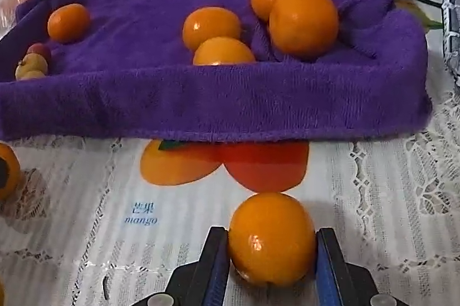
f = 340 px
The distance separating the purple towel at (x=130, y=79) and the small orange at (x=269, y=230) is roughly 102 mm.
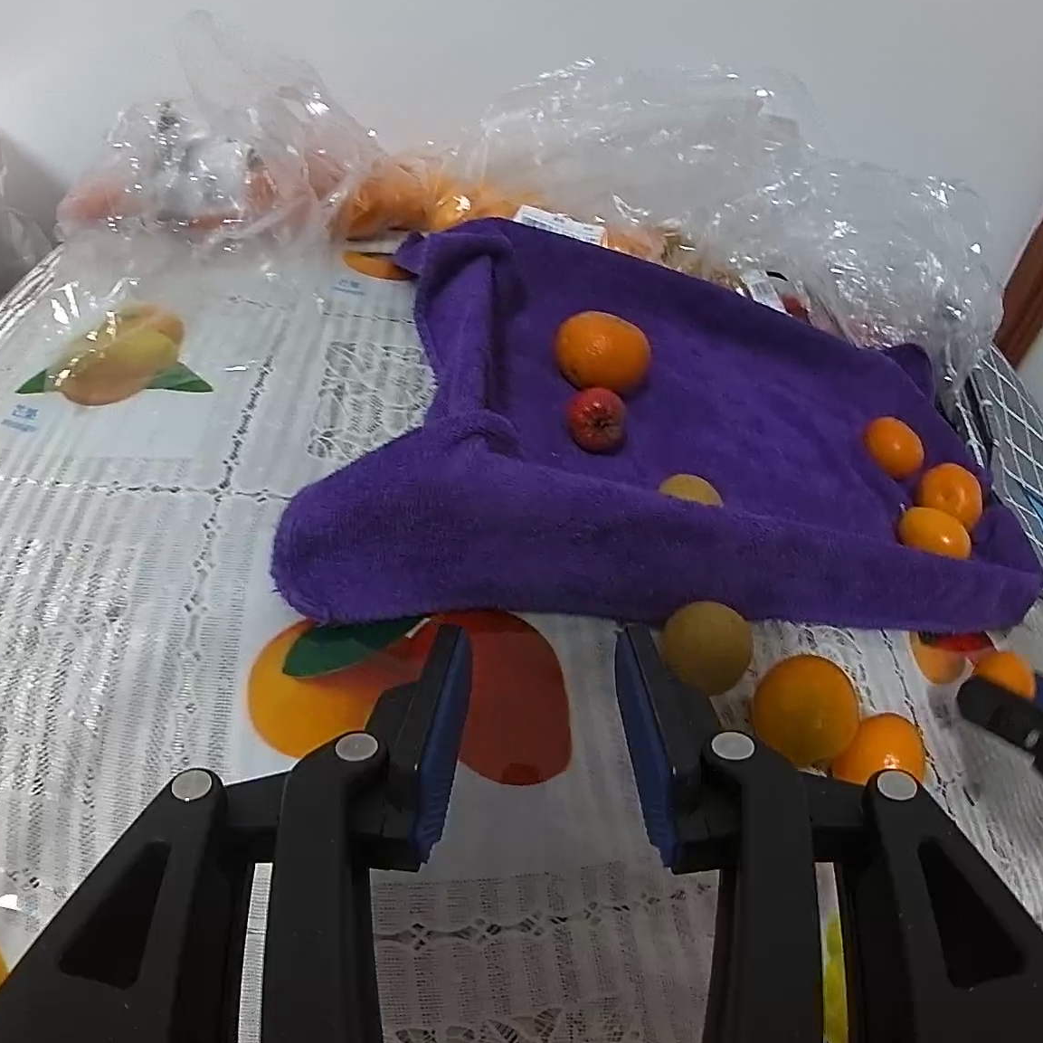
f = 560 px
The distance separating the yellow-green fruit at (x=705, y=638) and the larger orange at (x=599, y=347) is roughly 130 mm.
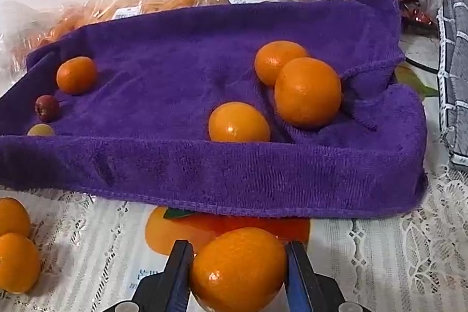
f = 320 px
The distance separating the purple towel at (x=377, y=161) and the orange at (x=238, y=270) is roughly 74 mm.
